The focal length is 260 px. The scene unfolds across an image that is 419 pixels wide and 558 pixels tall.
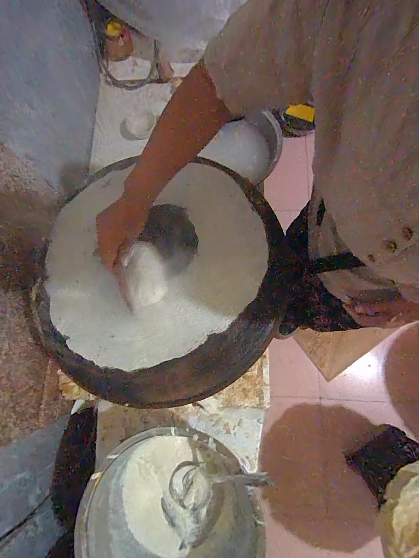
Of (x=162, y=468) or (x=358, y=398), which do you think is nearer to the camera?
(x=162, y=468)

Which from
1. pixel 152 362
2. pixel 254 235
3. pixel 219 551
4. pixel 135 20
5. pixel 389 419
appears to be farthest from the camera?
pixel 389 419

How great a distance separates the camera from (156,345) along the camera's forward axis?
477 millimetres

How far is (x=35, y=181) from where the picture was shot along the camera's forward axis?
25.22 inches

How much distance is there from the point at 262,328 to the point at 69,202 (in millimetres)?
490

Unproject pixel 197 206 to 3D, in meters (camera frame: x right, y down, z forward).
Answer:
(-0.025, -0.152, 0.539)

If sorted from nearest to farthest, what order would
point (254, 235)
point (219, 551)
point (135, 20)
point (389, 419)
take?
point (254, 235) → point (219, 551) → point (135, 20) → point (389, 419)

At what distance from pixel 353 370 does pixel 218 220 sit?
1.037m

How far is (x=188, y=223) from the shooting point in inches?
21.05

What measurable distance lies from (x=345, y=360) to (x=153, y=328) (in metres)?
1.041

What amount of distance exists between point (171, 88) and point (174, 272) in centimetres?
74.7

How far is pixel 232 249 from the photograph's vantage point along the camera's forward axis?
531 mm

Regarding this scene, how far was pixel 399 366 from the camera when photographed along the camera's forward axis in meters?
1.143

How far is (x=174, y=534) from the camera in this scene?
2.069 ft

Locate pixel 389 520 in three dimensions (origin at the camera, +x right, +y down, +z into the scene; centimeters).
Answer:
(45.7, 61.5, 65.0)

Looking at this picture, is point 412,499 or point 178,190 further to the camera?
point 412,499

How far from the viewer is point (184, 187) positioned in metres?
0.539

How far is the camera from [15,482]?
23.59 inches

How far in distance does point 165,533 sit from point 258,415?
361mm

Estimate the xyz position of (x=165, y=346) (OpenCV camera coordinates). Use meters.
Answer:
(-0.082, 0.126, 0.476)

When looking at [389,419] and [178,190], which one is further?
[389,419]

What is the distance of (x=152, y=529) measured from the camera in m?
0.630

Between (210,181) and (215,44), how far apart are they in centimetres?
24.6
